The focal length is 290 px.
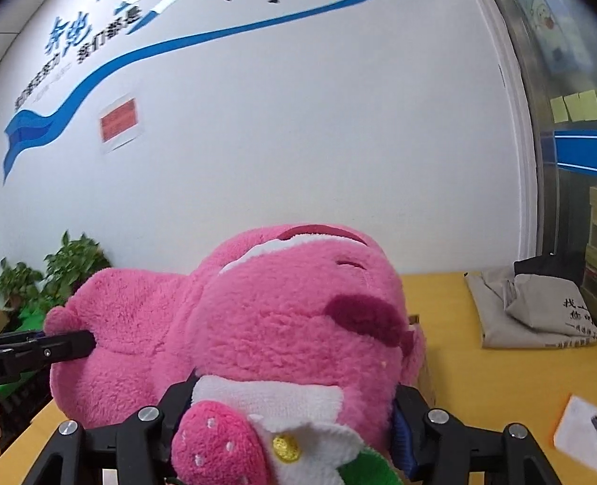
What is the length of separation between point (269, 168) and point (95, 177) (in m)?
0.830

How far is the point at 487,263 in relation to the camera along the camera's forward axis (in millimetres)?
792

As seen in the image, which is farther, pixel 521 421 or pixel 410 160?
pixel 410 160

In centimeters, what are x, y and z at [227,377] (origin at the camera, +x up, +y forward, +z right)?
(-4.4, 8.5, -2.3)

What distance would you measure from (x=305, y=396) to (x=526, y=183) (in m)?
0.965

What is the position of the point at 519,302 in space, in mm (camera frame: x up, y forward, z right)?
(-106, 457, 449)

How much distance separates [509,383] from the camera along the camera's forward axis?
354 millimetres

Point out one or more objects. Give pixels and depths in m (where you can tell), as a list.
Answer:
- grey cloth bag (532, 311): 0.449 m
- black cable (595, 422)

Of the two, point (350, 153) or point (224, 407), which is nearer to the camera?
point (224, 407)

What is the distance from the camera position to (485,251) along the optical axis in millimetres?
786

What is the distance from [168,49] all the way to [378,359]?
46.28 inches

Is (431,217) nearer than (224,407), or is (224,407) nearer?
(224,407)

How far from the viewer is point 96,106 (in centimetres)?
95.2

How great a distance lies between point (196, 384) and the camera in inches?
3.35

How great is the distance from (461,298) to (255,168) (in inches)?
27.87

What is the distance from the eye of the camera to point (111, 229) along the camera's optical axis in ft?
3.610

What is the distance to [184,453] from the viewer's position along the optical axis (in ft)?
0.176

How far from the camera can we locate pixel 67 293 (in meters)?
0.900
